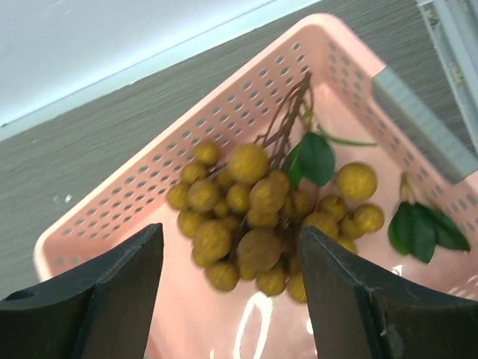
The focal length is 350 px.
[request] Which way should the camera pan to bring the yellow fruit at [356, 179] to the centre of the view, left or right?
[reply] Right.
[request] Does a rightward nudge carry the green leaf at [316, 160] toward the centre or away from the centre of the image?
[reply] Away from the centre.
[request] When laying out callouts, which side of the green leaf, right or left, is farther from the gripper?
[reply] Right.
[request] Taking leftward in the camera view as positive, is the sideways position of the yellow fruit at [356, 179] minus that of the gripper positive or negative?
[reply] Negative.
